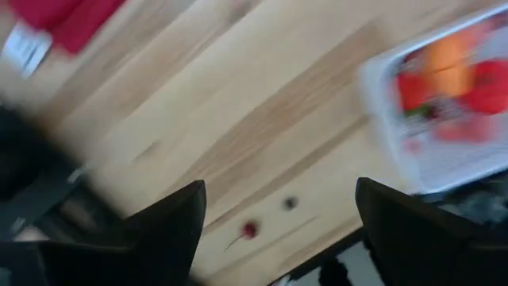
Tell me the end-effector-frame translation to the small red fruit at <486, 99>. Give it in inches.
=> Right: 9.2 inches, up: 0.3 inches and forward: 7.0 inches
